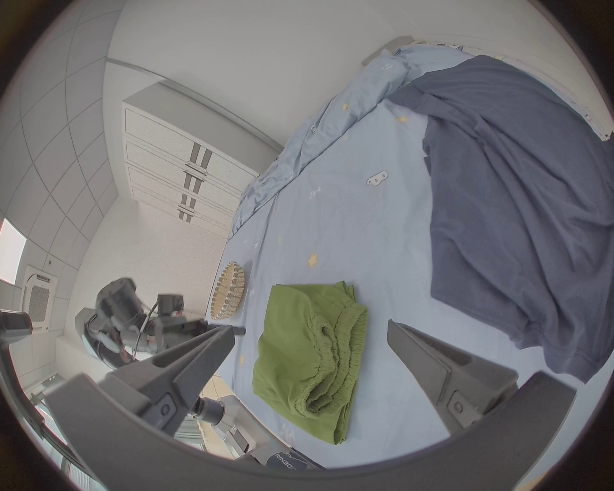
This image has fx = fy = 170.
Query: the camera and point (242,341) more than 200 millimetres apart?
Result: Yes.
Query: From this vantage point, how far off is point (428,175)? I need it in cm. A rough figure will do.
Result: Approximately 24 centimetres.
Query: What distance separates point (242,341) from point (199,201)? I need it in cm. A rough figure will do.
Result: Approximately 187 centimetres.
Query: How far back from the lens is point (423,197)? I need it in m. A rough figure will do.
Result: Approximately 0.23 metres.
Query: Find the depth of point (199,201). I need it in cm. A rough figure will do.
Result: Approximately 176 centimetres.
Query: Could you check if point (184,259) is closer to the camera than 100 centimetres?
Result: No.
